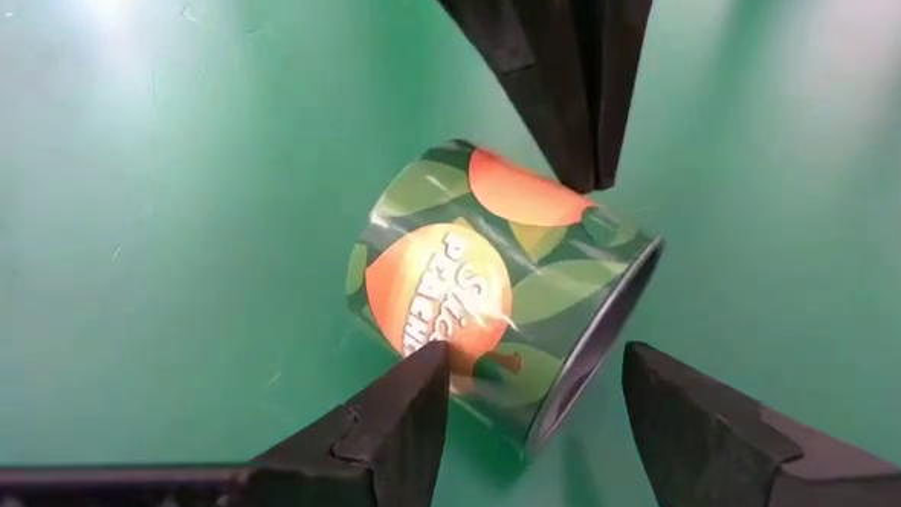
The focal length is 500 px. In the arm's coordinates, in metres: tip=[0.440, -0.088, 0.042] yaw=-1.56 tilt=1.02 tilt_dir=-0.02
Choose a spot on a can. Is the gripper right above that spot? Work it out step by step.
Can: pixel (500, 269)
Spot straight below the gripper: (538, 362)
Gap right in the picture ≈ -0.009 m
Gap up in the picture ≈ 0.015 m
Picture right, in the arm's axes = (cos(yaw), sin(yaw)) = (cos(-1.56), sin(-1.56)) = (0.011, -1.000)
Picture up, in the arm's axes = (-sin(yaw), cos(yaw)) = (1.000, 0.011)
Move = gap right × picture right + gap up × picture up = -0.009 × (0.011, -1.000) + 0.015 × (1.000, 0.011) = (0.015, 0.009) m
Goal = tip + move = (0.440, -0.088) + (0.015, 0.009) = (0.455, -0.079) m
Length of the move = √(0.015² + 0.009²) = 0.017 m
Lined up (within 0.02 m)? 0.017 < 0.02, so yes
